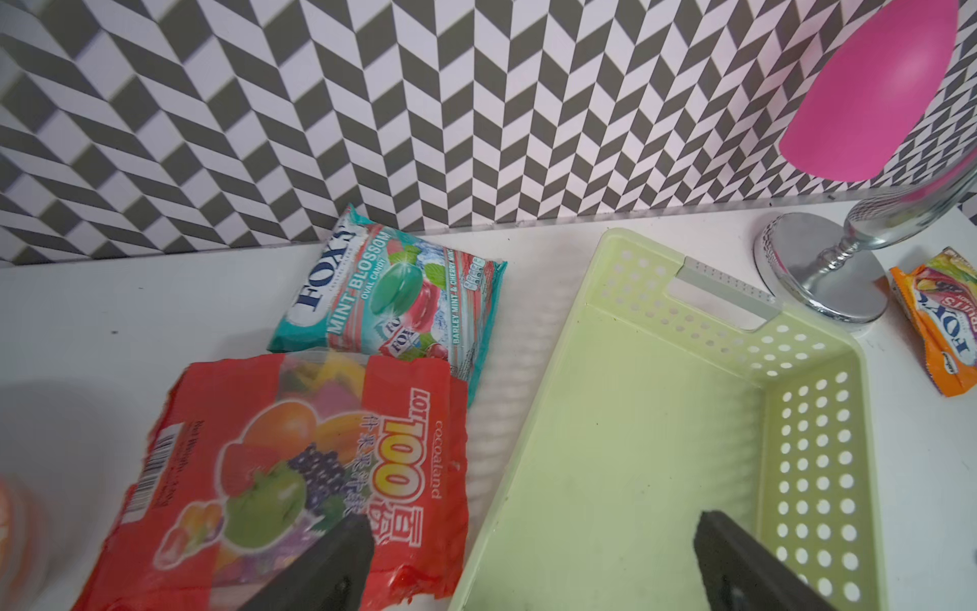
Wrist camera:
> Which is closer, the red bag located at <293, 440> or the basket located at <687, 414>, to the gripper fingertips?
The red bag.
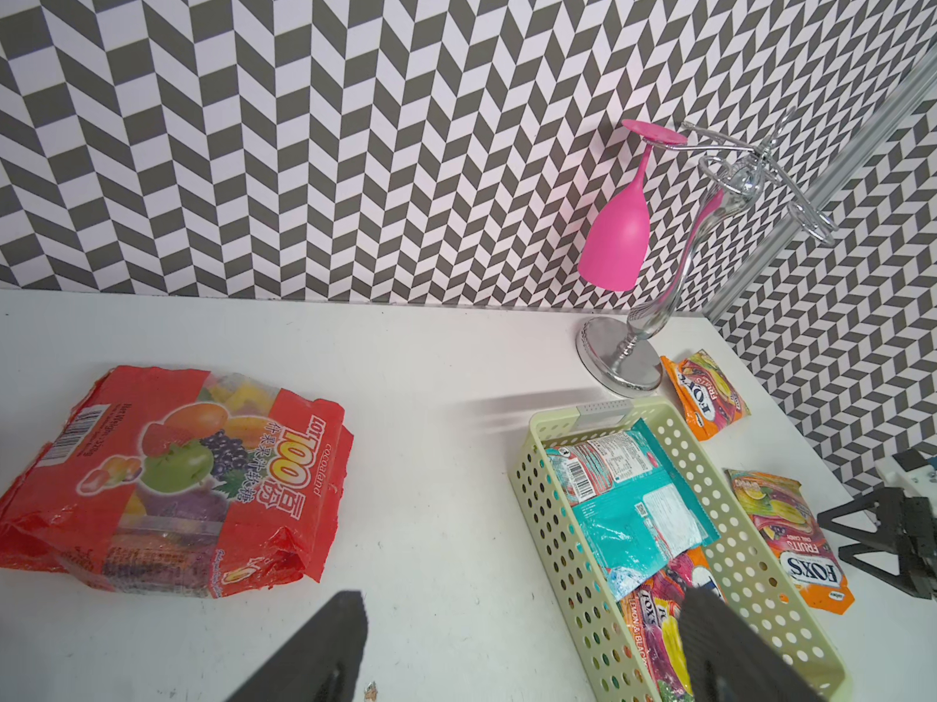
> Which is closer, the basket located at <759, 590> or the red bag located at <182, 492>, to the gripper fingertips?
The red bag.
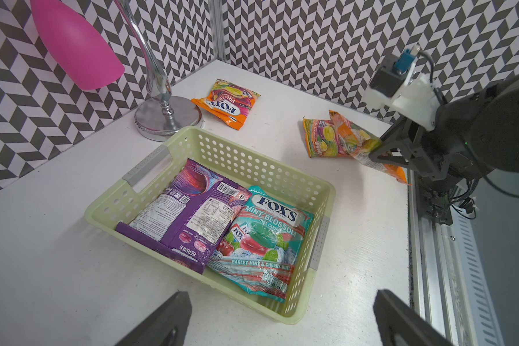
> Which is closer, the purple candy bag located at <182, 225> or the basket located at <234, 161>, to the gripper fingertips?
The purple candy bag.
